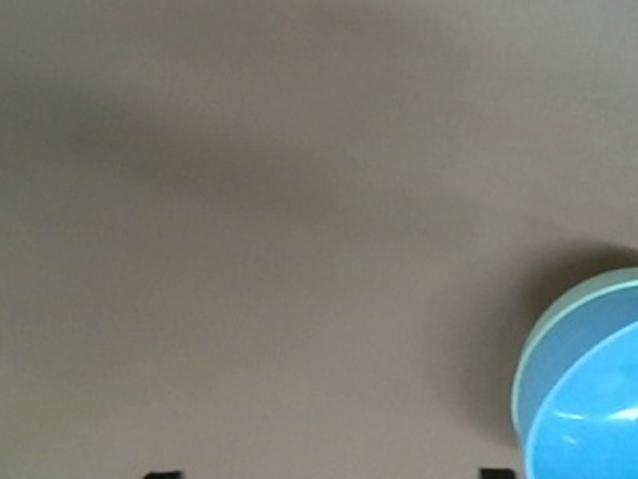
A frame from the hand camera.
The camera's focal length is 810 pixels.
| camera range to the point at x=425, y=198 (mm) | 414 |
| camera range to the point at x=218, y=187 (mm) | 428 |
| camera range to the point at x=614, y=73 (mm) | 375 |
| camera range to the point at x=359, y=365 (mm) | 459 |
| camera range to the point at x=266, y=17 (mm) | 389 |
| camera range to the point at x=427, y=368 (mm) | 454 |
